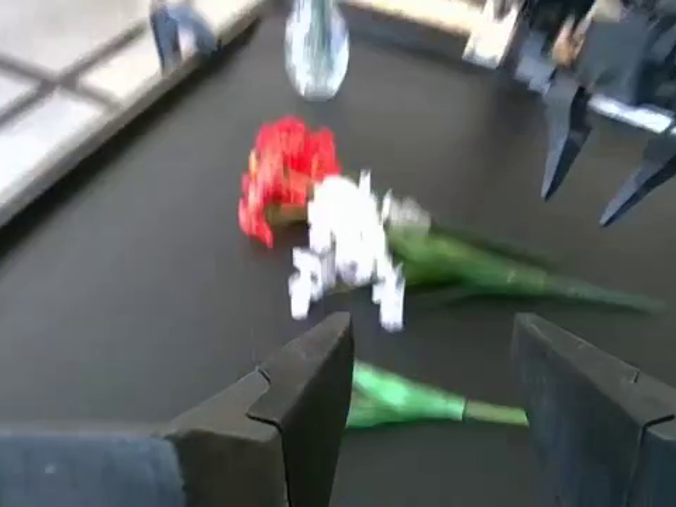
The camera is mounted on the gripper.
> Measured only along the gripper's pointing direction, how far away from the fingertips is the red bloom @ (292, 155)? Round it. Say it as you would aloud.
Thirty-one centimetres
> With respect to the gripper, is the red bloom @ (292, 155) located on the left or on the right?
Left
